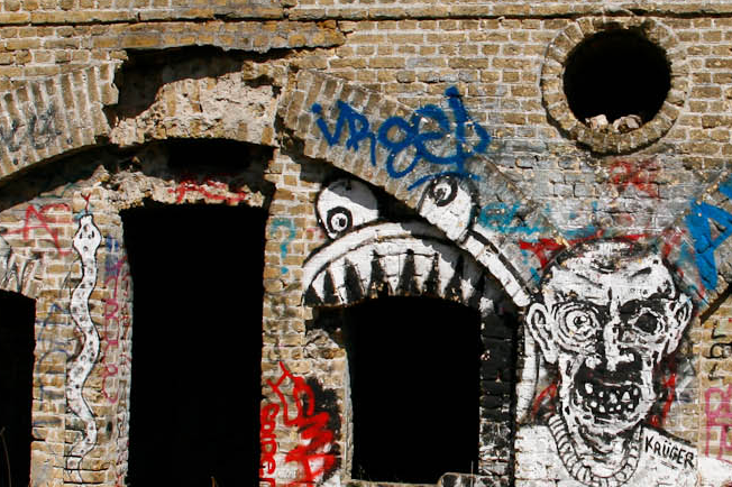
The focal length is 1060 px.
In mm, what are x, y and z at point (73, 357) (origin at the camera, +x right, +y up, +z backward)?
(-2148, -859, -8521)

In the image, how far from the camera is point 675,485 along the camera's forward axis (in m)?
7.09

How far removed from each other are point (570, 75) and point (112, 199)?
3.61 metres

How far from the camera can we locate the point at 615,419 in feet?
23.7

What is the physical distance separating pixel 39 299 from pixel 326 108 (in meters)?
2.67

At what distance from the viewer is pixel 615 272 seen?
286 inches

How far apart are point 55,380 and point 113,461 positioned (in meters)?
0.75

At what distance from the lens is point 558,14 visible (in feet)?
24.5

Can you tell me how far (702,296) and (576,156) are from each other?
133cm

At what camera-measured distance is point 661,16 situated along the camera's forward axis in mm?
7301

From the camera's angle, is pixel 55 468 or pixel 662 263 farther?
pixel 55 468

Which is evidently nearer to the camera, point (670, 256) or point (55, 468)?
point (670, 256)

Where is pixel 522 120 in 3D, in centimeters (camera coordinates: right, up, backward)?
(112, 88, -753)

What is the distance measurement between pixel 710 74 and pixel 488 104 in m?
1.58

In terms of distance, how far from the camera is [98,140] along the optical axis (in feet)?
27.8

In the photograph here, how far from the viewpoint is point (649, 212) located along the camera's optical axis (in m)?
7.24

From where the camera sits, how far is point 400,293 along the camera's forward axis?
7.85 metres

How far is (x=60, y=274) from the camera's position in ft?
28.2

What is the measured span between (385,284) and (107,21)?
288 cm

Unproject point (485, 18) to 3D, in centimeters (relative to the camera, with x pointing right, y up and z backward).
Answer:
(87, 162, -765)
